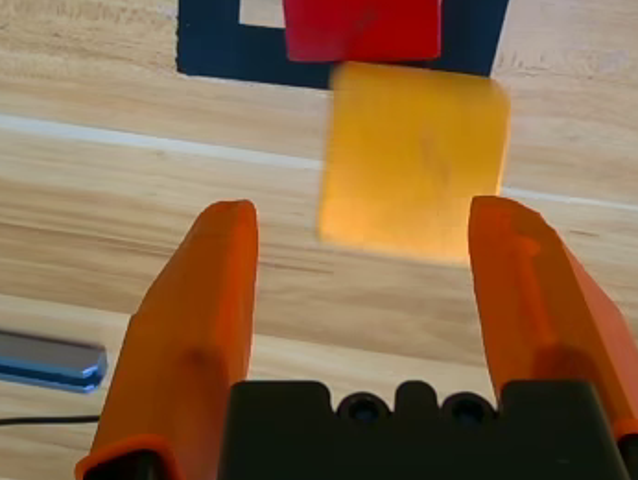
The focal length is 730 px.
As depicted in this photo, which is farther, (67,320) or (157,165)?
(67,320)

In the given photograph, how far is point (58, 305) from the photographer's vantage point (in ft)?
1.04

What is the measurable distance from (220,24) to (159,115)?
0.04 m

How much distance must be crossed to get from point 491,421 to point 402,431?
0.40 inches

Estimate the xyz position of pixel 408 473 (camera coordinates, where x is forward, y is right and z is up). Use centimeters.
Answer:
(7.4, 0.9, -2.3)

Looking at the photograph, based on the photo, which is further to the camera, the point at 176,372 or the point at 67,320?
the point at 67,320

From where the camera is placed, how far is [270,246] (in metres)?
0.28

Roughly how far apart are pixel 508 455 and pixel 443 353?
23.6 centimetres

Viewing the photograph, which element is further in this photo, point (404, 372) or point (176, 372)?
point (404, 372)

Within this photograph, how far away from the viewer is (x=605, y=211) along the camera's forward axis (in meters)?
0.25

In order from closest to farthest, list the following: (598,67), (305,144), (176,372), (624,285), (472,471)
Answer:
(472,471), (176,372), (598,67), (305,144), (624,285)

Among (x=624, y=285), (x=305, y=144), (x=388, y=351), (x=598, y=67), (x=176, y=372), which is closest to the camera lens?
(x=176, y=372)

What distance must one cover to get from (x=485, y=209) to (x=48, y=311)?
0.24 meters

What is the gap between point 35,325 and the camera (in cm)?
32.8

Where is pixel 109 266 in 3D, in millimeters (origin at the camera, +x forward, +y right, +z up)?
(301, -86, -11)

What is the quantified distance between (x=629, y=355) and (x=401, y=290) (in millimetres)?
185

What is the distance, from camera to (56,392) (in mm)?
356

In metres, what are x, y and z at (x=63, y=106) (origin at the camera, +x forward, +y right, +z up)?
(0.254, -0.090, 0.047)

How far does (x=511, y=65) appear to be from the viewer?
0.735 feet

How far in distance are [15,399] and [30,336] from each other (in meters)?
0.05

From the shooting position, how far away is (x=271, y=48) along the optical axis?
0.758 ft

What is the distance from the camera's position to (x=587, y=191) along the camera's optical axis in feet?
0.82

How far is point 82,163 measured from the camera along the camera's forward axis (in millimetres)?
269
